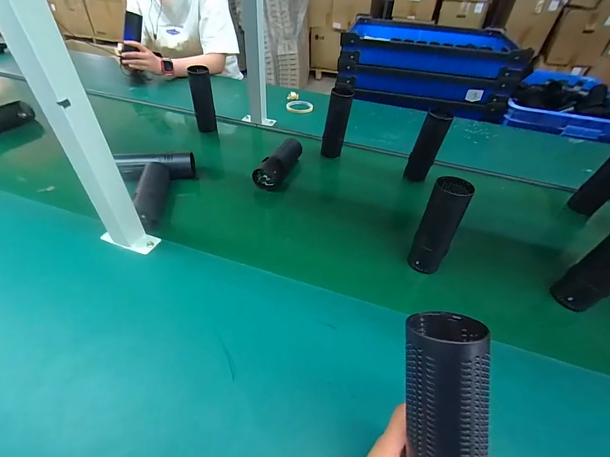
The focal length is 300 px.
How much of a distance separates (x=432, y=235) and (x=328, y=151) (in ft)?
1.289

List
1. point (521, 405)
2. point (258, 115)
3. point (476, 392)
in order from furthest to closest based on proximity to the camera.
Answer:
point (258, 115) > point (521, 405) > point (476, 392)

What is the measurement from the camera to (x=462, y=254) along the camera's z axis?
0.645 m

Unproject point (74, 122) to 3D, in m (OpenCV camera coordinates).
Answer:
(-0.287, -0.132, 0.376)

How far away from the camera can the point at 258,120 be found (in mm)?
895

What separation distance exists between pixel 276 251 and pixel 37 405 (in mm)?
455

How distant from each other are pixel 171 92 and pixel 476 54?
3.617 feet

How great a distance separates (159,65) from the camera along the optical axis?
1.089m

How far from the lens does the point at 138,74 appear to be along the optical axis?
3.707ft

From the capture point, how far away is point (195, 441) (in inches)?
13.22

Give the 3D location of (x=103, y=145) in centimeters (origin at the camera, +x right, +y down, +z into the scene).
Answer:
(-27.9, -11.5, 41.7)

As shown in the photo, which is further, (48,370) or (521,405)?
(521,405)

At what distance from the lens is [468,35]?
1.232 metres

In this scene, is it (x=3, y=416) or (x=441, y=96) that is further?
(x=441, y=96)

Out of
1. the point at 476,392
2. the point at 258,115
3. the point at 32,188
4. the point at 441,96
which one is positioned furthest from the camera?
the point at 441,96

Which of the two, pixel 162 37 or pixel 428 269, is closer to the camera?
pixel 428 269

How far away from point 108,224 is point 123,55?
2.704ft

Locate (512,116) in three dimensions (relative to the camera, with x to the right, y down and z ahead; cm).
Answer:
(69.6, -37.5, 101.0)

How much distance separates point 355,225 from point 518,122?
0.732 metres

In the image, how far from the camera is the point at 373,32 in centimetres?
135.4

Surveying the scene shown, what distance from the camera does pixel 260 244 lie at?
0.702 metres

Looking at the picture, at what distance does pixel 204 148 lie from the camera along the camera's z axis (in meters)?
0.904

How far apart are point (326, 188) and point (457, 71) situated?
722mm
